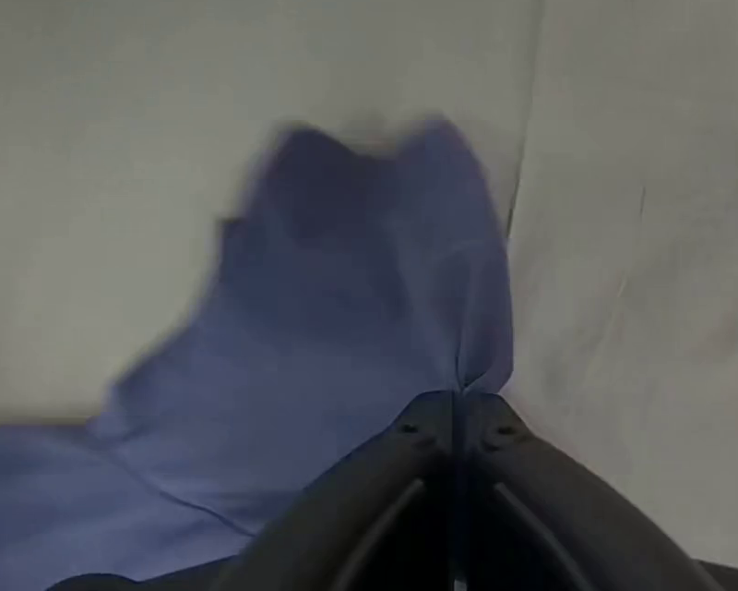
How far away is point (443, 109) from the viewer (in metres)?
0.23

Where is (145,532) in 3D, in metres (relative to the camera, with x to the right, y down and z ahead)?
(-0.100, 0.107, 0.211)

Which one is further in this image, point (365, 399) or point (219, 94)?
point (219, 94)

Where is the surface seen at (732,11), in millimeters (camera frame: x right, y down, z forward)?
(195, -146, 206)

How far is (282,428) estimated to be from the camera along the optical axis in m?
0.21

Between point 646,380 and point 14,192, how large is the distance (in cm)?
37.1

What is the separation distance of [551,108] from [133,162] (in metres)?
0.23

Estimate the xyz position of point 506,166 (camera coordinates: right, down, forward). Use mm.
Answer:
(60, -55, 217)

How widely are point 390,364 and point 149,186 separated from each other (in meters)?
0.16

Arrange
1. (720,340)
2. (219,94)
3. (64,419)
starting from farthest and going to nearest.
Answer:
(219,94) → (64,419) → (720,340)

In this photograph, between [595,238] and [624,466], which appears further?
[595,238]

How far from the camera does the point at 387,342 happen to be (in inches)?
7.90

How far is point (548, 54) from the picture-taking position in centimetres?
22.6

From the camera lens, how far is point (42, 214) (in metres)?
0.28

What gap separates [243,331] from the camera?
0.22 meters

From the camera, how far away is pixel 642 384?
0.18 m

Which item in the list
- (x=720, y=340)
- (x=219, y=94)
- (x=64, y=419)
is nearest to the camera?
(x=720, y=340)

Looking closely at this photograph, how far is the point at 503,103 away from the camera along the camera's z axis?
0.23m

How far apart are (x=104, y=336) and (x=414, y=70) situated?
0.674 ft

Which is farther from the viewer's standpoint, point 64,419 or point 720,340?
point 64,419

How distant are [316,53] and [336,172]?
0.272 ft

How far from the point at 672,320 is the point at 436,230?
10.1 centimetres

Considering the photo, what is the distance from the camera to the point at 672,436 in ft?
0.57
